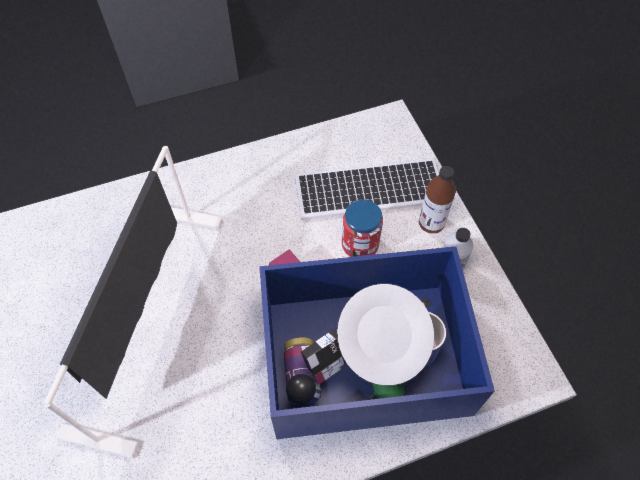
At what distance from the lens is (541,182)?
2.479 meters

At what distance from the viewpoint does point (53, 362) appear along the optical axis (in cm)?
129.2

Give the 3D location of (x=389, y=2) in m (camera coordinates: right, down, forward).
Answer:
(0.345, -1.177, 3.035)

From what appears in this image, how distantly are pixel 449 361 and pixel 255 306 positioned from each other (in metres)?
0.435

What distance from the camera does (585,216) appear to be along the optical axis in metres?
2.396

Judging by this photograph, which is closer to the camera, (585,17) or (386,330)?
(386,330)

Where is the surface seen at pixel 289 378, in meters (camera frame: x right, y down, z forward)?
(-0.061, 0.275, 1.216)

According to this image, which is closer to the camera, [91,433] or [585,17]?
[91,433]

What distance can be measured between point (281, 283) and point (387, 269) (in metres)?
0.222

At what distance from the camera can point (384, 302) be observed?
1.207 meters

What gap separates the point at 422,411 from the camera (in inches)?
45.47

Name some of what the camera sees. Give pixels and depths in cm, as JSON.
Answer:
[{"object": "box", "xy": [324, 357], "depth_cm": 117.3}, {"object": "ball", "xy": [300, 389], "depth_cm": 113.7}]

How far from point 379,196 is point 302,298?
1.083 feet

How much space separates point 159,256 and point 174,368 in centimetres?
23.8

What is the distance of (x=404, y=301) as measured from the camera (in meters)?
1.211

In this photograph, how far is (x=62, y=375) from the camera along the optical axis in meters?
1.003

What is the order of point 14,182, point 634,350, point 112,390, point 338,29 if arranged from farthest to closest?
point 338,29, point 14,182, point 634,350, point 112,390

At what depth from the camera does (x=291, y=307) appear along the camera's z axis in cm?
135.4
